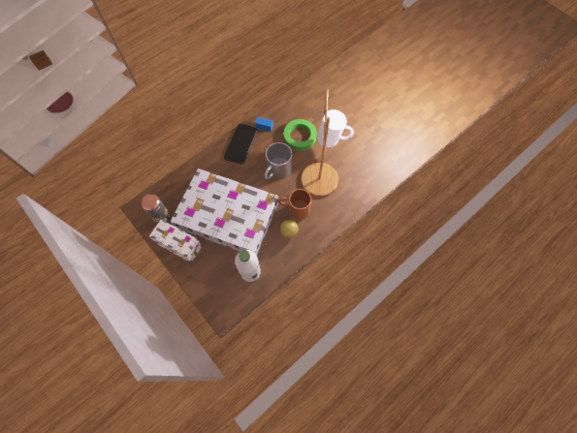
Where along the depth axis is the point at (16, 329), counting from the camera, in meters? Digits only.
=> 1.95
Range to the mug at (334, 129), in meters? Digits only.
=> 1.21
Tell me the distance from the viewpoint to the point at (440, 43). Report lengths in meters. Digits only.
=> 1.57
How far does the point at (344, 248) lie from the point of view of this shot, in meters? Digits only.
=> 2.11
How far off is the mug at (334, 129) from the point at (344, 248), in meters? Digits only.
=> 1.02
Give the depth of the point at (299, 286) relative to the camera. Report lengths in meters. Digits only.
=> 2.03
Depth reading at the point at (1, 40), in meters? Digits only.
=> 1.87
